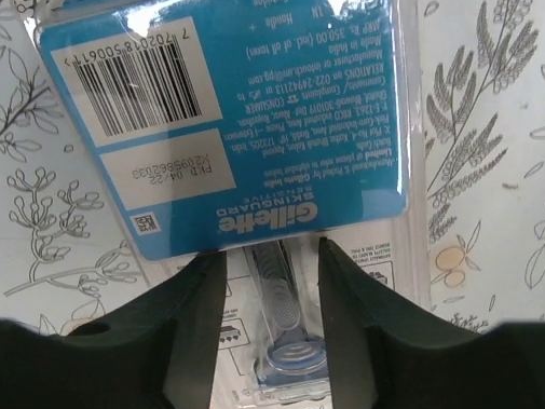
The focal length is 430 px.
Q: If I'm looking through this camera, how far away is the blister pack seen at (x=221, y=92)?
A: 100 mm.
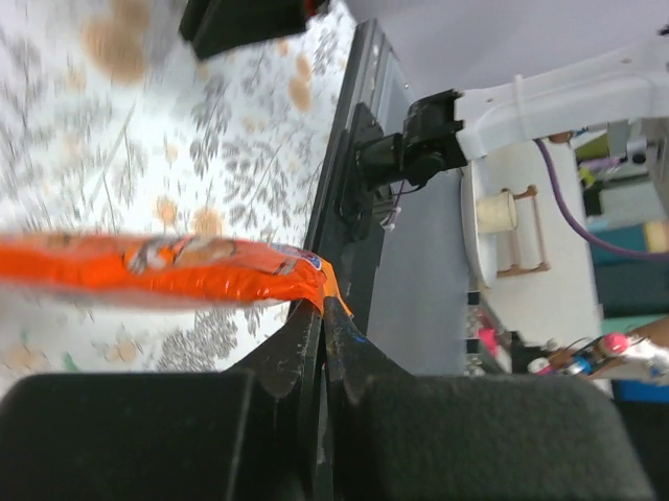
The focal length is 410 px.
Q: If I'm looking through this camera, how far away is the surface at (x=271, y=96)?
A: 428 mm.
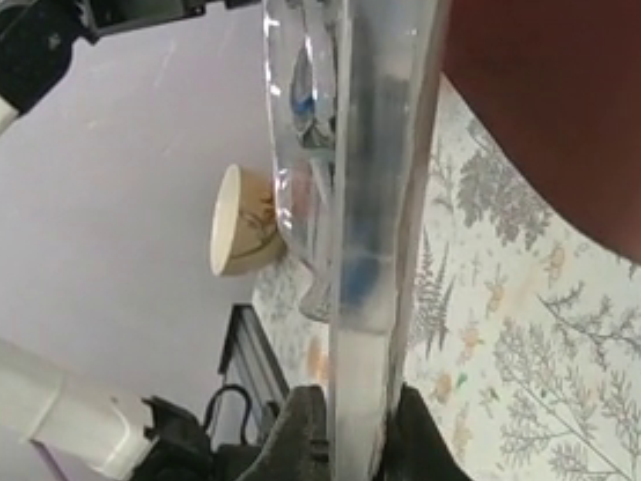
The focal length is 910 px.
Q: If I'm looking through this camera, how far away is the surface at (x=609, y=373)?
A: 404 mm.
